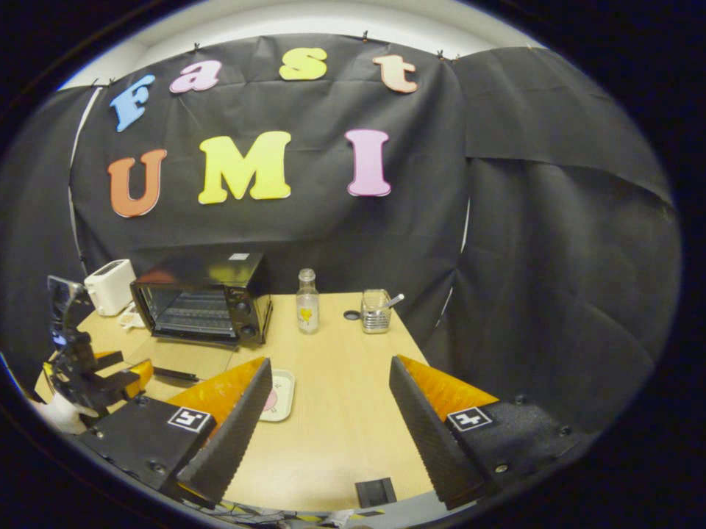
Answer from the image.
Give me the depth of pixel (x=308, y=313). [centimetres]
I'd estimate 57.4 cm.
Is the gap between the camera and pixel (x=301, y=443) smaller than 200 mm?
No.
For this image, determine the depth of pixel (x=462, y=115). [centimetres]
Somewhere near 79.2 cm.
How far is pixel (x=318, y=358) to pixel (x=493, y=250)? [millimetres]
My estimate is 775 mm.
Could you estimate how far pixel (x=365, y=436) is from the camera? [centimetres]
The camera is 30.1 cm from pixel (x=365, y=436).
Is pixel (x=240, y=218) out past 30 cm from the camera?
Yes.
